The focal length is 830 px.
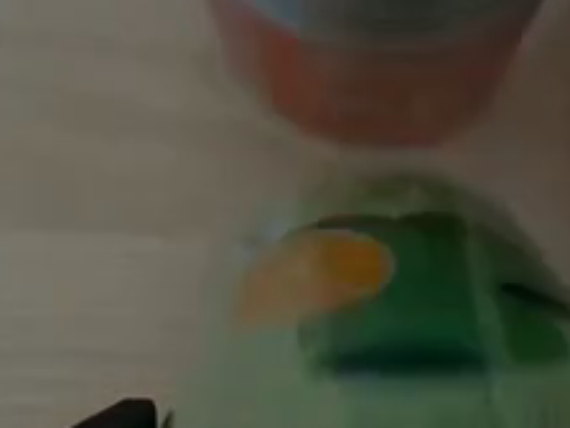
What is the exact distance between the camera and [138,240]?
0.599 ft

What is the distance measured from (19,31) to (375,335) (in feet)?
0.450

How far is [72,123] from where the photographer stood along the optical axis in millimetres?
189

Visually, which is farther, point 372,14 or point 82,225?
point 82,225

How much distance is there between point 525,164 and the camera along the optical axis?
18.0 cm

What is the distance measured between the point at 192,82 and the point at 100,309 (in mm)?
54

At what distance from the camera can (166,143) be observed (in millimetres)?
187

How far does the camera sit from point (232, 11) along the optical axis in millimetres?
133

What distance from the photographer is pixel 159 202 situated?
184mm

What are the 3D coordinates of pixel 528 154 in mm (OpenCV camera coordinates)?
(54, -13, 181)

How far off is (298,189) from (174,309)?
37 mm

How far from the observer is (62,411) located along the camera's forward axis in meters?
0.176

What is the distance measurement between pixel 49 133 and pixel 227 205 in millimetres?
43

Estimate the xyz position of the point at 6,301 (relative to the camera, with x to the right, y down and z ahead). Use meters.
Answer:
(-0.060, 0.019, 0.181)

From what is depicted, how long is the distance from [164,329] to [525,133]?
90 mm

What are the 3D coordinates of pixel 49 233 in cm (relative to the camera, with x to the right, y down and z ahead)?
(-5.1, 0.5, 18.4)

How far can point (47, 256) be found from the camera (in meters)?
0.183

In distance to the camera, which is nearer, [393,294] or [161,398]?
[393,294]

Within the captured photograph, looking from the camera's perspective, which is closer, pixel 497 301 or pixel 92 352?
pixel 497 301

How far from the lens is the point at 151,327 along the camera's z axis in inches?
7.02
